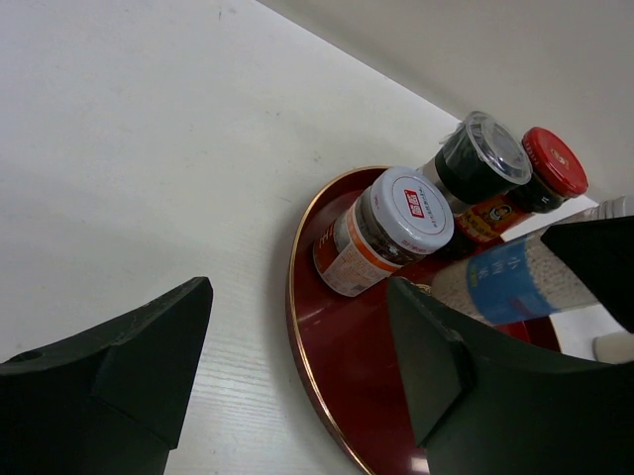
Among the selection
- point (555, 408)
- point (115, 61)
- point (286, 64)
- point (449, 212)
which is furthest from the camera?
point (286, 64)

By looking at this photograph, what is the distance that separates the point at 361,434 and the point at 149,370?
0.205 metres

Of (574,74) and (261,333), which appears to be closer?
(261,333)

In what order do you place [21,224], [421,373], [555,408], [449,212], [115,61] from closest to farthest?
[555,408] → [421,373] → [21,224] → [449,212] → [115,61]

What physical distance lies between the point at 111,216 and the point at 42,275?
0.179 ft

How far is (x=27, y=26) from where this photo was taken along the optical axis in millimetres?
286

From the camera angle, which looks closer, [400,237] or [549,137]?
[400,237]

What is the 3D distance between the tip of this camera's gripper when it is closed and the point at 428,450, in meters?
0.071

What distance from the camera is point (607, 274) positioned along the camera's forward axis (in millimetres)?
209

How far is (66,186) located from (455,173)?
259 mm

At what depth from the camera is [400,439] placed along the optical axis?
27.3cm

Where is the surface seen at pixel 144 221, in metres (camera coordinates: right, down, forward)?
(-0.112, -0.015, 0.259)

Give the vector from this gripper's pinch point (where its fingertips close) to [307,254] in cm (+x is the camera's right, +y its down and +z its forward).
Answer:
(0.3, -0.7, 15.8)

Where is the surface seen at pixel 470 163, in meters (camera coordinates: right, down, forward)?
(0.108, -0.053, 0.258)

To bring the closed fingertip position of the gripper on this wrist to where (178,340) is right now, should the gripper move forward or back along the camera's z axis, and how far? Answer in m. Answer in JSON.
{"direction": "back", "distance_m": 0.032}

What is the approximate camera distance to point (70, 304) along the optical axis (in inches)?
8.51

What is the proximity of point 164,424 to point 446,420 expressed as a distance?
7.5cm

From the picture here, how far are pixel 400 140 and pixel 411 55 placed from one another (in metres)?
0.151

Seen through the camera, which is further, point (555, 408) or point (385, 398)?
point (385, 398)

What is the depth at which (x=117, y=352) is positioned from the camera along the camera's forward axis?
81 millimetres

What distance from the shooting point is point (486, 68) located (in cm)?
53.2

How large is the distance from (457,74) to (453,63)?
1.9cm

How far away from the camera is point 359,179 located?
0.361 metres

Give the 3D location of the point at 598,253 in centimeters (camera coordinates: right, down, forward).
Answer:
(16.3, 0.6, 21.5)

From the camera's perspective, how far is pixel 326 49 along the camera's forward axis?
0.480 meters

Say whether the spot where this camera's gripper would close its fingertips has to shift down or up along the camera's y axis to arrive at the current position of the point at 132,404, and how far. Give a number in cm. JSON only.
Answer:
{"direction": "down", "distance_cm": 2.0}

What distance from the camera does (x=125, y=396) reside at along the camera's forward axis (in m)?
0.084
